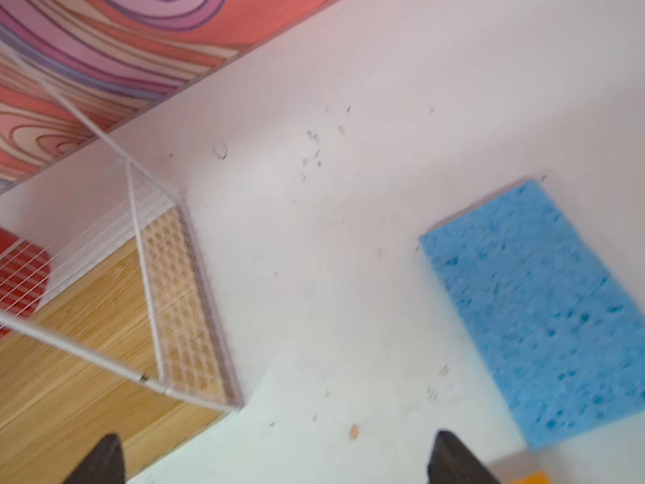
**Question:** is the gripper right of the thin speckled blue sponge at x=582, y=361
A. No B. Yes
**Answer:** A.

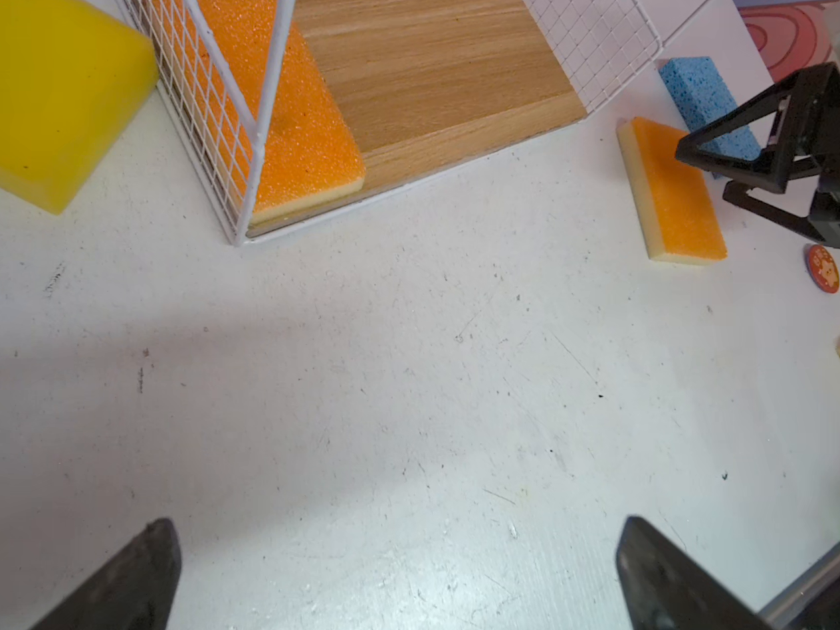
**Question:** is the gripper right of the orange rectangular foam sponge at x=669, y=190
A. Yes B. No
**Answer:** B.

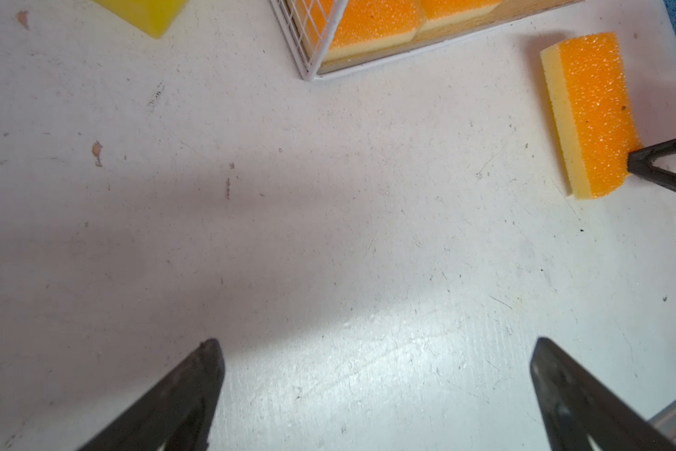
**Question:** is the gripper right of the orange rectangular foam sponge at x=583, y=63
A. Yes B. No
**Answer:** B.

